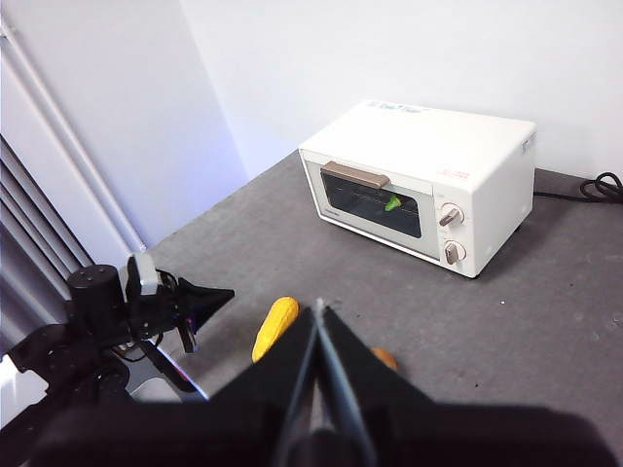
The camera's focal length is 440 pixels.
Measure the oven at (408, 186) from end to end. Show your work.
Actual size ≈ 41.5 cm
Edge pixels: (305, 172), (531, 204)
Size in pixels = √((531 − 305)² + (204 − 172)²) = 228 px
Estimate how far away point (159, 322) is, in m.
0.59
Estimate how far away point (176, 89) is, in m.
1.54
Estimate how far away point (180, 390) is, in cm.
72.1
